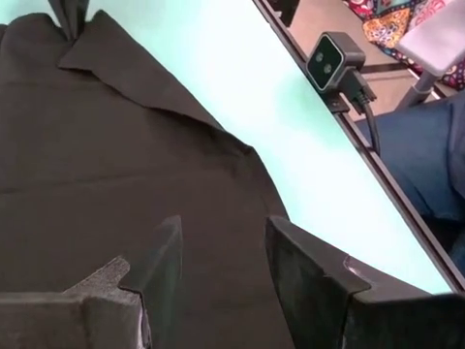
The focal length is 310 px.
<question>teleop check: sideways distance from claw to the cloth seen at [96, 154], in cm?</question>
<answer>left by 9.3 cm</answer>
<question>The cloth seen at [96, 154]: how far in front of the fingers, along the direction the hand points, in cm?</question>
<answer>15.8 cm</answer>
